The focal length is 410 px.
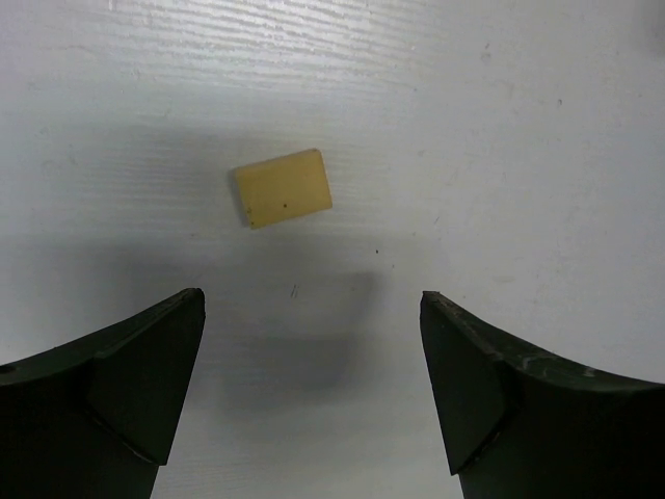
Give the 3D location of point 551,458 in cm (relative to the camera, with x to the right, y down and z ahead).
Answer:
(3.6, 3.2, 6.4)

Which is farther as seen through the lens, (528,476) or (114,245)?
(114,245)

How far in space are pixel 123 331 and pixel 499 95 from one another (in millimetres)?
161

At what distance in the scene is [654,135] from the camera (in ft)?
0.614

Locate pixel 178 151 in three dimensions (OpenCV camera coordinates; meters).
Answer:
(-0.053, -0.037, 0.147)

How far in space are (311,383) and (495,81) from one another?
0.154 meters

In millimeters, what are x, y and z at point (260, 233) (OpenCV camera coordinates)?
(-26, -8, 164)

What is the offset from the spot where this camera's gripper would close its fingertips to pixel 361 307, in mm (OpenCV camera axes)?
(22, 8, 37)

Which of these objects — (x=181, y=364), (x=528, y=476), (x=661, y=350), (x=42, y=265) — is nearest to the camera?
(x=528, y=476)

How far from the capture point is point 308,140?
15.5cm

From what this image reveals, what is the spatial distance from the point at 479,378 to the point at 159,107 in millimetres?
131

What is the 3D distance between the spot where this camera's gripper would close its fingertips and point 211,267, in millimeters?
44

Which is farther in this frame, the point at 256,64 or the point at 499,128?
the point at 499,128

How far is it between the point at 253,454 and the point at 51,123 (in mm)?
169

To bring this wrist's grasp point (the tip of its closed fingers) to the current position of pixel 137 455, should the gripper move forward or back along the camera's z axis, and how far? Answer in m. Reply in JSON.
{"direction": "back", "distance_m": 0.051}

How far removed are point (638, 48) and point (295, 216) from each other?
161 mm

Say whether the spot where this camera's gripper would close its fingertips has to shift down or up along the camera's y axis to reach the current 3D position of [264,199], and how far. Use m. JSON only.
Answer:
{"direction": "up", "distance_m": 0.037}

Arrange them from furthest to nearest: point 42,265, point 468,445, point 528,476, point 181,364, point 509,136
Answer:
point 509,136
point 42,265
point 181,364
point 468,445
point 528,476

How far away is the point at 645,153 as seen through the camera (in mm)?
190

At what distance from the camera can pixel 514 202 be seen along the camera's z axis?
0.184 meters

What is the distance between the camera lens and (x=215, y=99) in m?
0.143

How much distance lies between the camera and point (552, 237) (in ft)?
0.640

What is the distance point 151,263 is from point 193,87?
0.068m

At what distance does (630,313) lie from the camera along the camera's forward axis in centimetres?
22.5

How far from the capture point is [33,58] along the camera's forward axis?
128mm

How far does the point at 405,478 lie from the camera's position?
0.233m

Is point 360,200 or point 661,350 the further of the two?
point 661,350
